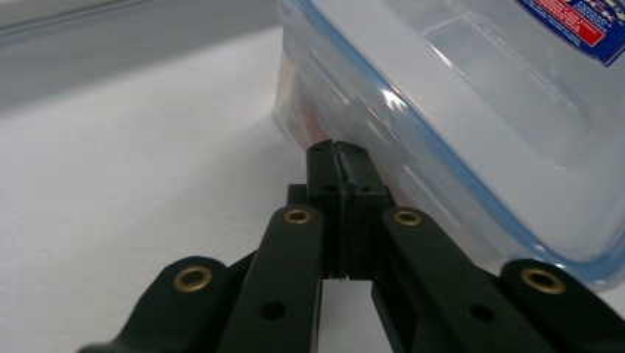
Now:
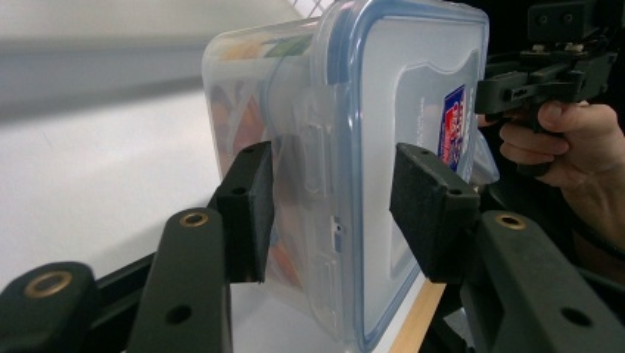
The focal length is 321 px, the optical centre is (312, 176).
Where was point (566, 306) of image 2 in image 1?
on the gripper
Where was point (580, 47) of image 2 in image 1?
out of view
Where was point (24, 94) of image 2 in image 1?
[171, 34]
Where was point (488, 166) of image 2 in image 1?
out of view
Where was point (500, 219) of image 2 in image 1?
on the gripper
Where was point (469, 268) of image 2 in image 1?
on the gripper
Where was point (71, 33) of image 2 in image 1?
out of view
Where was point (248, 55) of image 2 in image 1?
out of view
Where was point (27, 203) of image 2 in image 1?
[183, 138]
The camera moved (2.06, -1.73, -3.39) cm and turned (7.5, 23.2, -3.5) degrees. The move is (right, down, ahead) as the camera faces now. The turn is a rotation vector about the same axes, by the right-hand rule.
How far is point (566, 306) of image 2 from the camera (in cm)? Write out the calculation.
Same point in image 1: it moves with the camera, so can't triangulate
Depth ≈ 5.0 cm
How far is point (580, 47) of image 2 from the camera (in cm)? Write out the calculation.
Same point in image 1: out of view, so can't triangulate
Depth ≈ 23.5 cm
